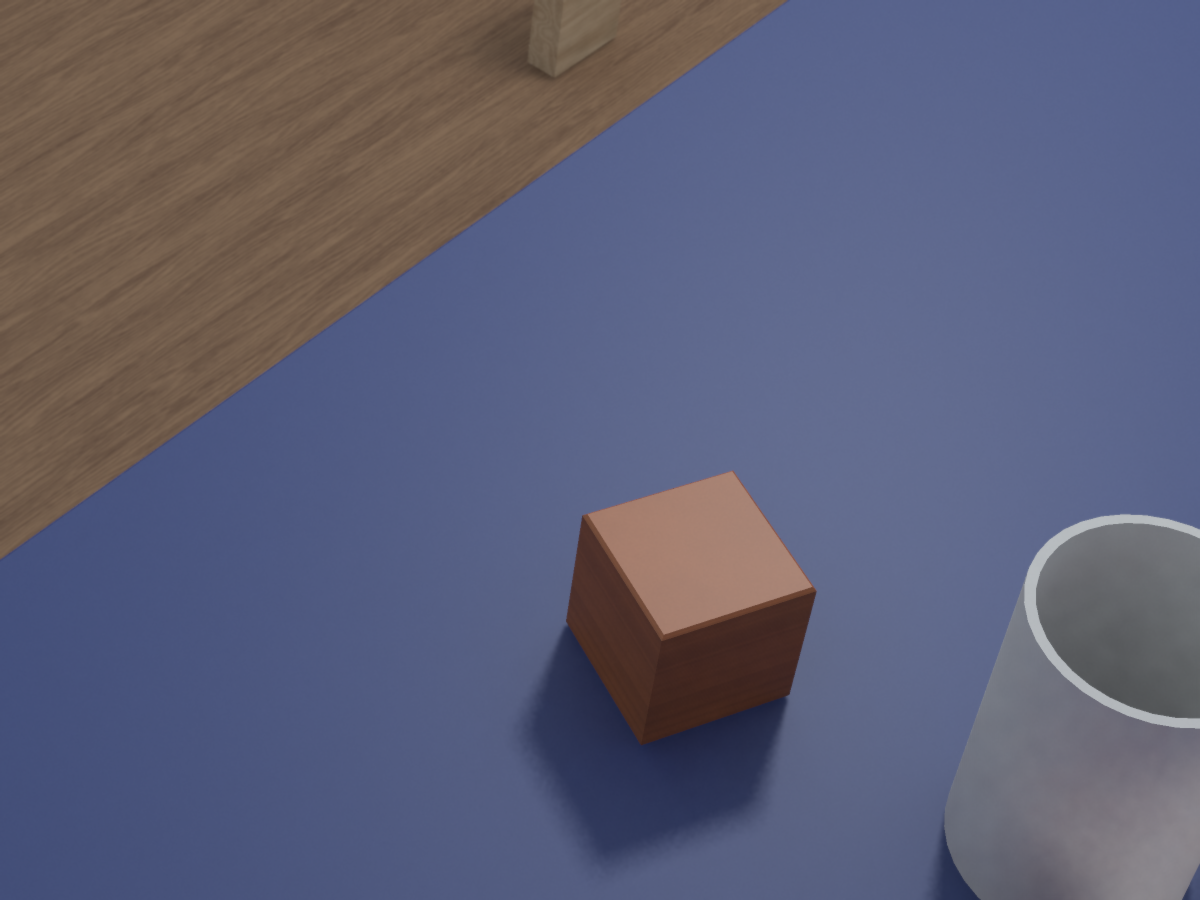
### what depth is the cube at pixel (688,606) at
A rough figure will do. Don't use digits.
Sixty-eight centimetres.

### what depth is the point at (633,618) at
A rough figure will do. Don't use digits.
Sixty-eight centimetres.

### what depth is the point at (986,655) at
A rough figure will do. Don't use digits.
Seventy-four centimetres.

### what depth is the point at (1091,699) at
A rough figure will do. Don't use digits.
Sixty-one centimetres.

### what depth is the point at (957,731) at
A rough figure will do. Don't use digits.
Seventy-two centimetres.

### what depth is the point at (1081,746) at
A rough figure will do. Don't use digits.
Sixty-two centimetres.

### How far into the scene is the point at (1089,591), counting from the camera? A rough figure will do. Don't use digits.
Sixty-seven centimetres.

